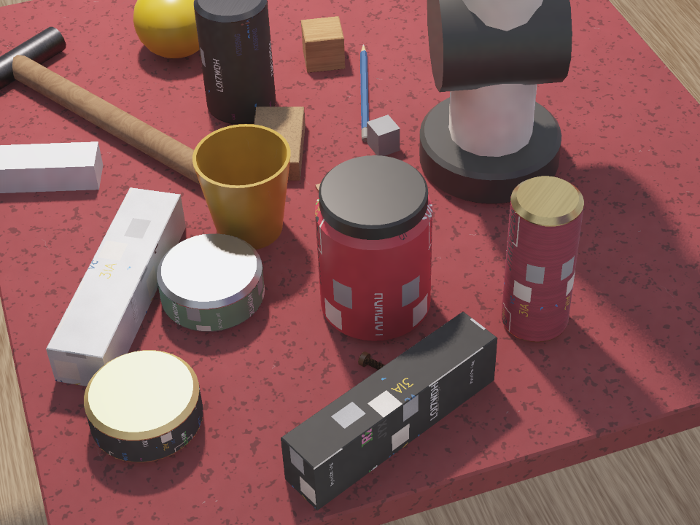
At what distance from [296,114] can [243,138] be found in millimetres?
111

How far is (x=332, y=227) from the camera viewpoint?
955 millimetres

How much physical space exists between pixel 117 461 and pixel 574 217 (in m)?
0.377

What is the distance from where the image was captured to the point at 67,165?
3.758 ft

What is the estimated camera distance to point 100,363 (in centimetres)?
97.6

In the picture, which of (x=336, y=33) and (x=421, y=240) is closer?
(x=421, y=240)

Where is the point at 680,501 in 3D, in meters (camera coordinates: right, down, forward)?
(0.467, 0.337, 1.829)

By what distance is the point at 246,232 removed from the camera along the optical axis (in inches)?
42.63

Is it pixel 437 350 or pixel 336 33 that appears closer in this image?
pixel 437 350

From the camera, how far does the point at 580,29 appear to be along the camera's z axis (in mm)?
1317

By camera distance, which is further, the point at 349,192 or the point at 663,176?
the point at 663,176

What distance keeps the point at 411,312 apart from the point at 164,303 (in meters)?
0.199

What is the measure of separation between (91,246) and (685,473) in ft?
3.528

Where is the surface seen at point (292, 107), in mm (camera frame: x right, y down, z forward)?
(-54, -144, 1204)

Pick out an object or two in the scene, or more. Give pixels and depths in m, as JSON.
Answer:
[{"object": "jar", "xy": [374, 247], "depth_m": 0.948}, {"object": "block", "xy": [383, 135], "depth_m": 1.169}]

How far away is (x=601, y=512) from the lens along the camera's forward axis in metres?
1.818

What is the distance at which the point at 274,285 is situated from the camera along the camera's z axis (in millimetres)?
1073

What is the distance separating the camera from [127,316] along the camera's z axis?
1013 mm
